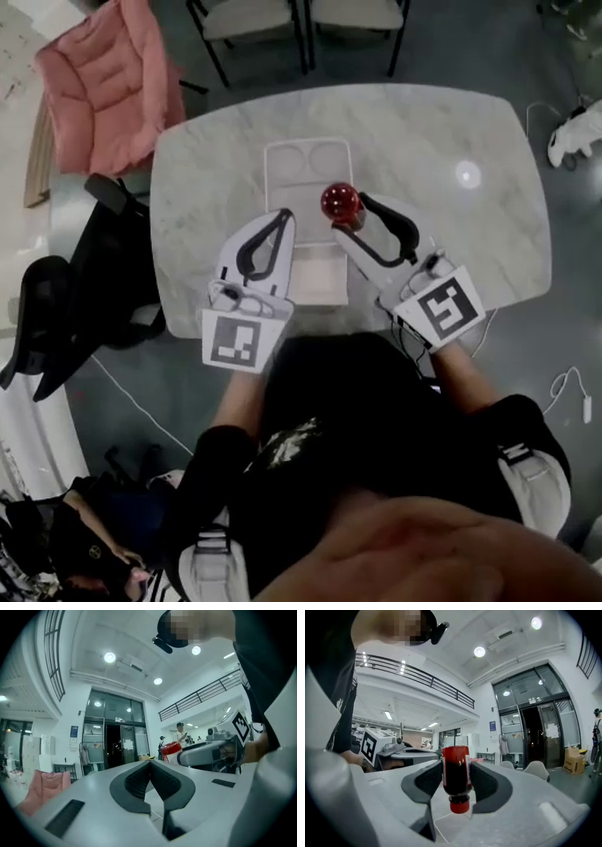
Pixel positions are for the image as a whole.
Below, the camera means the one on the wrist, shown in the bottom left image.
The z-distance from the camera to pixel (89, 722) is 2.75 m.
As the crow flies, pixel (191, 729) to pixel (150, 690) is 5.95 m.
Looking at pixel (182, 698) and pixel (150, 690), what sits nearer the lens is pixel (182, 698).
